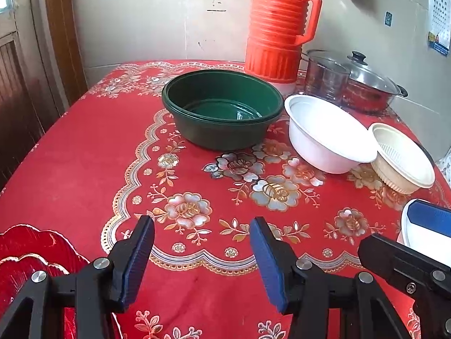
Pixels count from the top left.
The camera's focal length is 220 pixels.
If the camera had to dodge the white bowl at x=326, y=135, which way should it dodge, right or left?
Answer:
left
To push the white bowl at x=326, y=135 off the farther of the photo's left and right edges, which side of it do I poke, left or right?
Answer:
right
